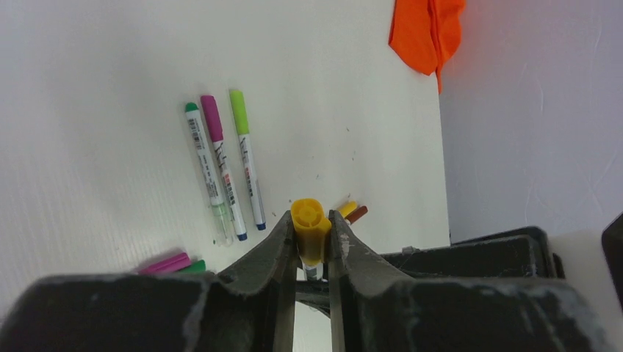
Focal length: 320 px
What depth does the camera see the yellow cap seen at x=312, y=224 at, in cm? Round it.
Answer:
Around 11 cm.
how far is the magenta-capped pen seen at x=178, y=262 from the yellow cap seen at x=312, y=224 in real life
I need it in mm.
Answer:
Around 199 mm.
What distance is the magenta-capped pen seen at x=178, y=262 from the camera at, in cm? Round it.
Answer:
Around 26 cm.
